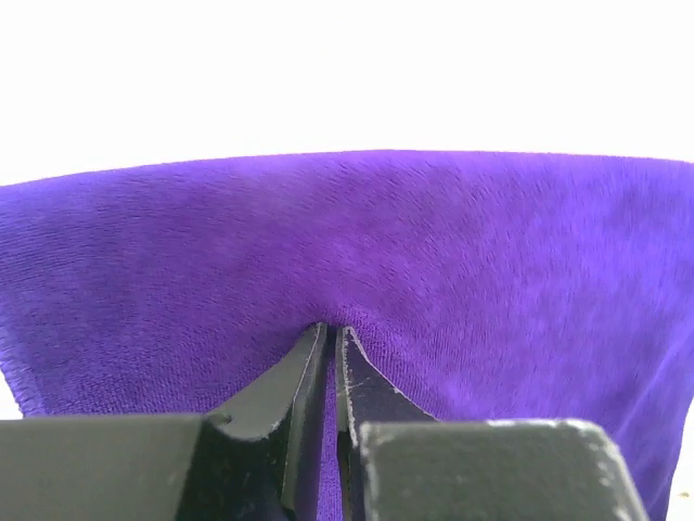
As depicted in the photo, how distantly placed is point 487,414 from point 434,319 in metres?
0.057

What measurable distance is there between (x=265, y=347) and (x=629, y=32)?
0.578 feet

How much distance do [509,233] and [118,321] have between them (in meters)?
0.129

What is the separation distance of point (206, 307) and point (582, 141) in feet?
0.502

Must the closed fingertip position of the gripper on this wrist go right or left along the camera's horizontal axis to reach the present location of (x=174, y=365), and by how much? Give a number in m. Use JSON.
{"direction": "left", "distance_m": 0.043}

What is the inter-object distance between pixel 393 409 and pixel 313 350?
4.4cm

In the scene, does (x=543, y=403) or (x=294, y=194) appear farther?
(x=543, y=403)

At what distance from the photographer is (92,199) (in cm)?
10.6

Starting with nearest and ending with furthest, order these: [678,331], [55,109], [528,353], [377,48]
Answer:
[55,109] < [377,48] < [528,353] < [678,331]

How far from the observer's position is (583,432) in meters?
0.033

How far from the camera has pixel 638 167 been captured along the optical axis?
167mm

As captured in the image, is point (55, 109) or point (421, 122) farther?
point (421, 122)

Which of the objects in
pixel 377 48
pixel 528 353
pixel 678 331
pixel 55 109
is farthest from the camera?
pixel 678 331

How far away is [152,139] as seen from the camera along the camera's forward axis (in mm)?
120

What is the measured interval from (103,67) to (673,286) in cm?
24.2

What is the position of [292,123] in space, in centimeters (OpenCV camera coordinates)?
(-1.9, -4.3, 13.0)

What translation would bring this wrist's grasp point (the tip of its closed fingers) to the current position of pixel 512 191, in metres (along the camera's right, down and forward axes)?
(0.064, -0.050, 0.000)

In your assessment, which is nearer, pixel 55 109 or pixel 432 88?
pixel 55 109

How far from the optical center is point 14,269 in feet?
0.339

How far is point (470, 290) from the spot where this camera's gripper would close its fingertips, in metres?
0.052

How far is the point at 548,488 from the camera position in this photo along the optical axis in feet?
0.098

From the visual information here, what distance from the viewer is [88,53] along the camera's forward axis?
0.360ft

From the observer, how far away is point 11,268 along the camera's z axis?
10.3 cm

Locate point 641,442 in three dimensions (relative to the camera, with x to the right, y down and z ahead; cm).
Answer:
(2.2, 1.4, 3.2)

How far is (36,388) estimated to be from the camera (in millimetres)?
112

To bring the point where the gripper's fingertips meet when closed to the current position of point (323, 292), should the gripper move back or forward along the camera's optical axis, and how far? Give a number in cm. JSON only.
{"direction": "back", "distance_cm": 1.8}

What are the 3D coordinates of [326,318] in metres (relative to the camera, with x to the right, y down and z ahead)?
(-0.009, 0.017, 0.133)
